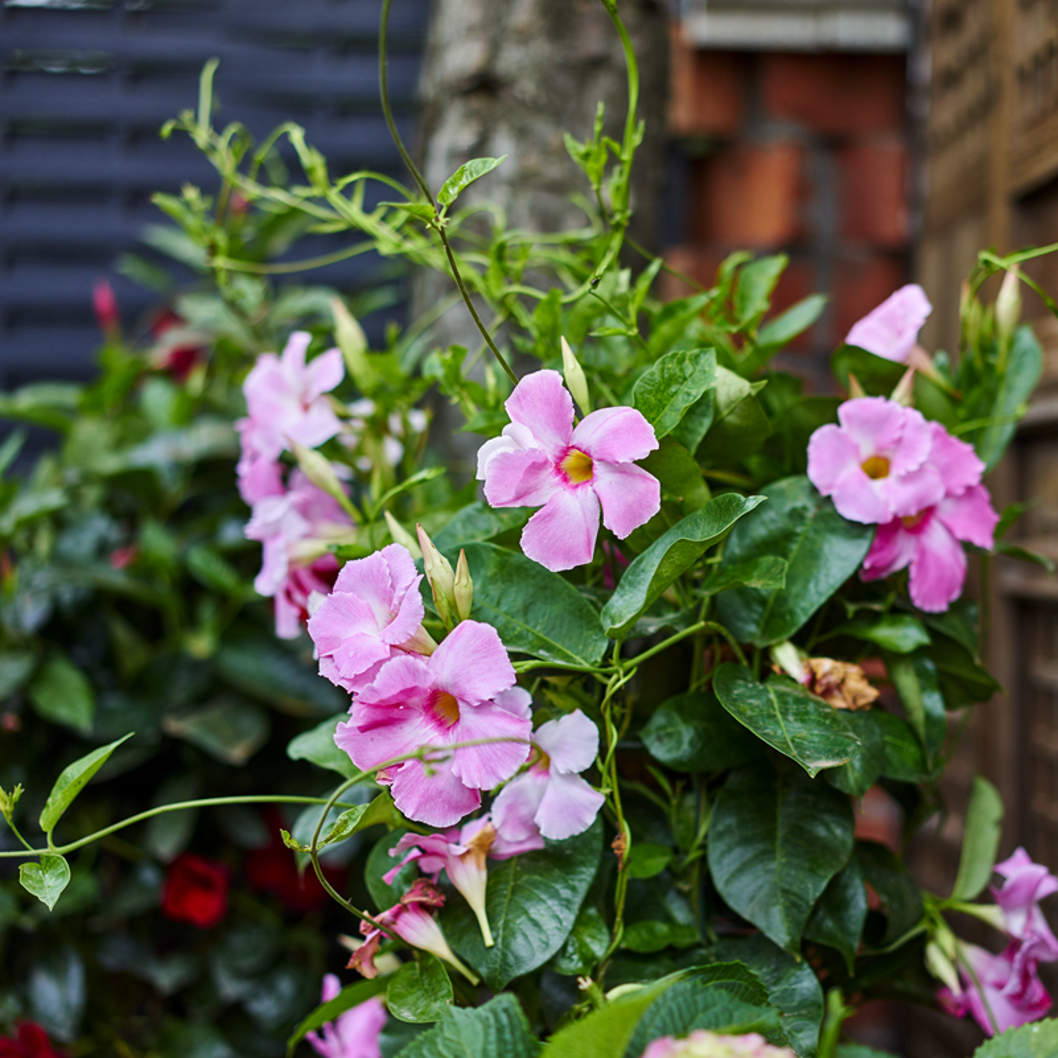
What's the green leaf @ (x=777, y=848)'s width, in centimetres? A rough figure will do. 6 cm
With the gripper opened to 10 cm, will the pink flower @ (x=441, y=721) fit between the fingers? yes
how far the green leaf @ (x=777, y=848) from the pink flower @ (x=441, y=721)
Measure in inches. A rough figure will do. 6 in
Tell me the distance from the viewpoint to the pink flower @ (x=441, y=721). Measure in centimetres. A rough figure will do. 48 cm
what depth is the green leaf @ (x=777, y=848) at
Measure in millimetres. 522 mm
